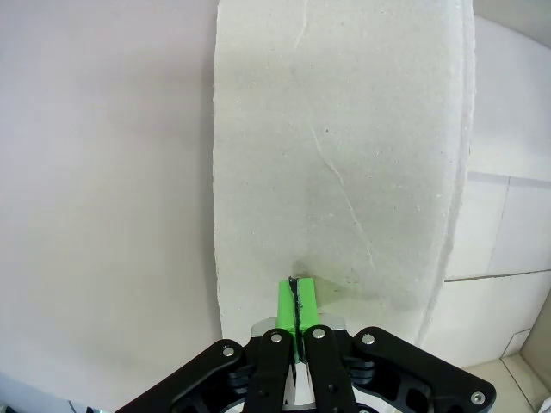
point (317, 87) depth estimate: 13.6 cm.
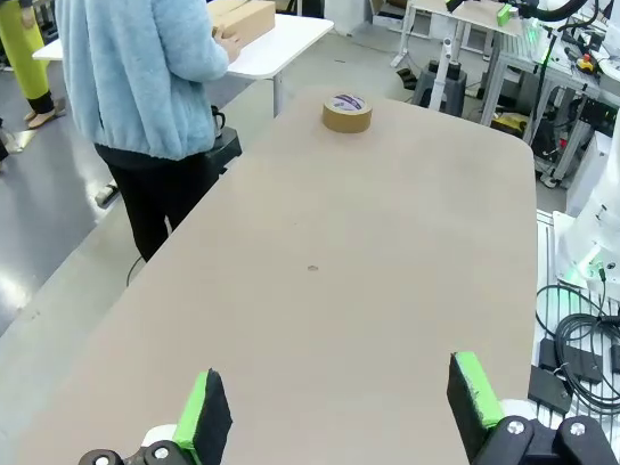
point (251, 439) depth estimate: 44.0 cm.
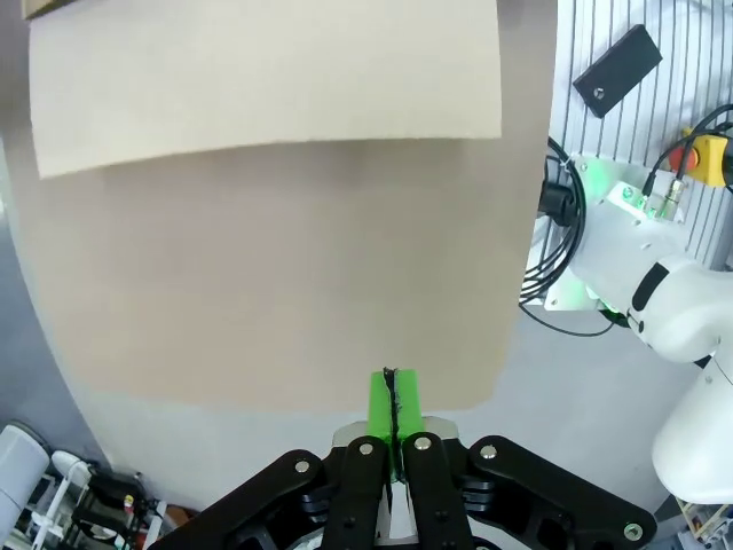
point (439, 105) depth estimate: 22.7 cm.
